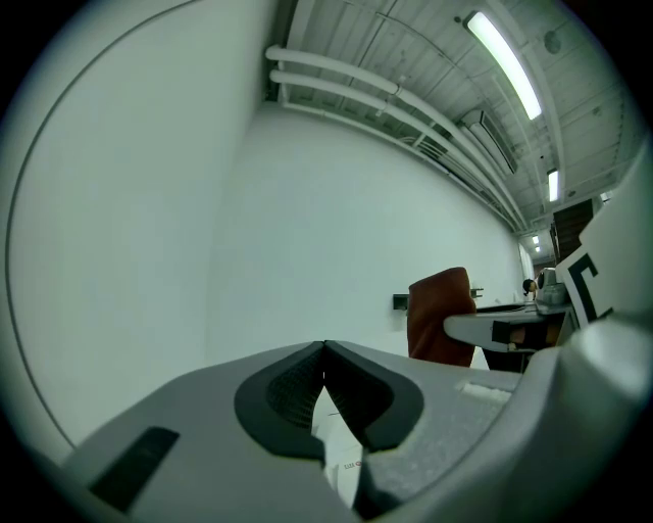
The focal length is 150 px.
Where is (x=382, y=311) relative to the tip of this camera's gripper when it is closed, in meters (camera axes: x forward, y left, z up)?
(0.749, -0.326, -0.238)

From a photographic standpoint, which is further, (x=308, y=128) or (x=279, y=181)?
(x=308, y=128)

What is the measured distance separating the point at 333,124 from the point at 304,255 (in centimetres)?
115.2

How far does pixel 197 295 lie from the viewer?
1.714ft

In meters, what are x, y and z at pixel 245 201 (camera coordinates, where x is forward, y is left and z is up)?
(0.731, 0.426, 0.320)

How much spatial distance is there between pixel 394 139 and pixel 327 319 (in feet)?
5.122

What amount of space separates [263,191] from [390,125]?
1.509m

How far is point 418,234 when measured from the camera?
3.446 feet

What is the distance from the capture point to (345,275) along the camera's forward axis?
0.828 m

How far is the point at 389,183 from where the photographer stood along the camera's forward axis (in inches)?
41.54

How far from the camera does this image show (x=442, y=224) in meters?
1.175

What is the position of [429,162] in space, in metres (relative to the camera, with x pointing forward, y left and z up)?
(1.273, -1.086, 1.044)

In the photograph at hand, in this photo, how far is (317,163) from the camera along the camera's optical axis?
0.901 metres

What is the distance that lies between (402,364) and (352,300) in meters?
0.771

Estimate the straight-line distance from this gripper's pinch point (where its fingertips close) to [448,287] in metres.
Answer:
0.144

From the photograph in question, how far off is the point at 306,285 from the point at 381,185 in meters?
0.885

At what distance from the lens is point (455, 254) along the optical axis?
1.167m

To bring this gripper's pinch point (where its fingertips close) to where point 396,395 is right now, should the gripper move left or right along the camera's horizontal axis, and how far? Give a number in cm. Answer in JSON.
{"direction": "right", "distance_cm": 1.9}

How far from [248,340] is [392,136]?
201.0 cm

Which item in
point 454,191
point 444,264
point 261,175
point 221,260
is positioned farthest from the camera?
point 454,191

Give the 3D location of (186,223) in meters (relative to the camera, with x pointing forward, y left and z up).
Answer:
(0.414, 0.481, 0.134)

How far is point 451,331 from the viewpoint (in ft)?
0.429

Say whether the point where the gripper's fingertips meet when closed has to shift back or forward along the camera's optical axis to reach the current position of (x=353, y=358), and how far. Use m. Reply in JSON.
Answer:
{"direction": "back", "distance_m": 0.032}

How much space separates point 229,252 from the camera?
2.196 feet

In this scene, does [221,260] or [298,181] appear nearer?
[221,260]

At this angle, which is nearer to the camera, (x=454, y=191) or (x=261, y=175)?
(x=261, y=175)

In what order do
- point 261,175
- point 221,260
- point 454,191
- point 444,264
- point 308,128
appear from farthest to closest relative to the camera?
point 454,191
point 444,264
point 308,128
point 261,175
point 221,260
